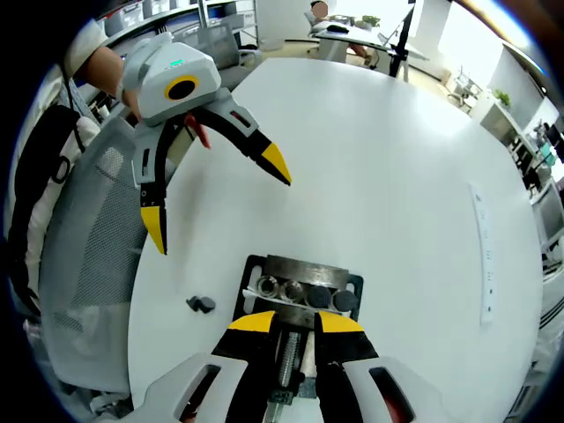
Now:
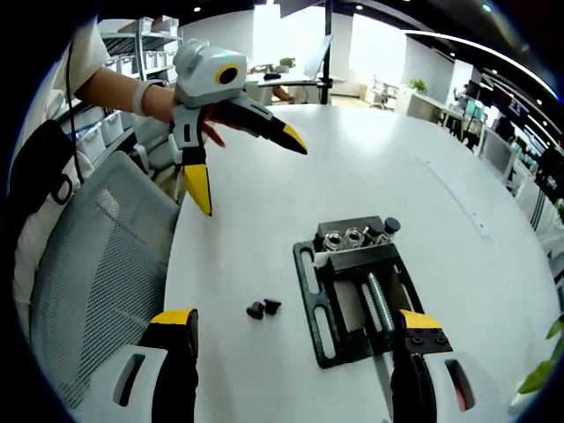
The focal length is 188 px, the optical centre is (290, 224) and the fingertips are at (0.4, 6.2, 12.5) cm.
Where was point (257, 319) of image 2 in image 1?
[193, 310]
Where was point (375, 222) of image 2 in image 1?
[326, 288]
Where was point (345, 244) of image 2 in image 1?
[278, 296]
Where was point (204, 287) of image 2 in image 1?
[166, 266]
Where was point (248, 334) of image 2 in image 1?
[182, 321]
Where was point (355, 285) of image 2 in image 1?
[277, 330]
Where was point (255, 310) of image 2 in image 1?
[192, 303]
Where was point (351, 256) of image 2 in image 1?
[278, 309]
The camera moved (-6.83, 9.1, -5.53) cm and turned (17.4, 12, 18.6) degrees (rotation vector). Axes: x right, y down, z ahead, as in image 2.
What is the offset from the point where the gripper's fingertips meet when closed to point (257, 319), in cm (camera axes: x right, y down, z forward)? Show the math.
Same point in image 1: (193, 310)
Lens distortion: too large to triangulate
Depth by eye: about 18.1 cm
Right of the camera: about -3.5 cm
Down from the camera: about 10.2 cm
Offset = (right, down, depth) - fingertips = (-3.5, 10.2, 18.1) - (0.4, 6.2, 12.5) = (-3.9, 4.0, 5.6) cm
Would the fingertips close on that exact spot? no
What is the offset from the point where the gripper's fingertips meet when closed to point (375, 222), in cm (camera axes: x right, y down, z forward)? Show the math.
Same point in image 1: (326, 288)
Lens distortion: small
Without the rotation = (326, 288) rotated by (-17.4, -12, -18.6) degrees = (320, 346)
Disparity in y = 346 - 222 = 124 px
Pixels from centre = 346 - 224 = 122 px
Depth = (focal length * move down - pixels from centre * move ahead) / disparity = (188 * 9.1 - 122 * (-5.53)) / 124 = (1710.8 - (-674.66)) / 124 = 2385.46 / 124 = 19.2 cm
Right of the camera: about 9.4 cm
Down from the camera: about -0.2 cm
Offset = (right, down, depth) - fingertips = (9.4, -0.2, 19.2) - (0.4, 6.2, 12.5) = (9.0, -6.4, 6.7) cm
Would the fingertips close on that exact spot? no
